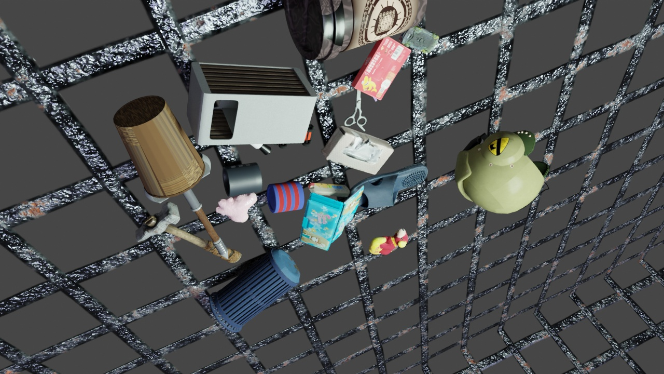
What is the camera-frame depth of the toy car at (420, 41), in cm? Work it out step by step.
Opposite edges: (404, 33), (436, 45)
True span across the view ≈ 7.7 cm
Span in the image = √((436 − 404)² + (45 − 33)²) = 34 px
Focal length ≈ 480 px
Depth = focal length × true span / span in the image = 480 × 7.7 / 34 = 108.7 cm
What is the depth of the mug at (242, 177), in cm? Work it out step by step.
Opposite edges: (223, 183), (261, 176)
True span across the view ≈ 9.3 cm
Span in the image = √((261 − 223)² + (183 − 176)²) = 39 px
Depth = focal length × true span / span in the image = 480 × 9.3 / 39 = 114.5 cm
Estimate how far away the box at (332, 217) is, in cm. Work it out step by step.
Opposite edges: (300, 240), (363, 186)
True span across the view ≈ 23.2 cm
Span in the image = √((363 − 300)² + (240 − 186)²) = 83 px
Depth = focal length × true span / span in the image = 480 × 23.2 / 83 = 134.2 cm
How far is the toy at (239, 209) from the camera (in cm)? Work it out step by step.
Opposite edges: (218, 202), (256, 202)
True span across the view ≈ 9.6 cm
Span in the image = 256 − 218 = 38 px
Depth = focal length × true span / span in the image = 480 × 9.6 / 38 = 121.3 cm
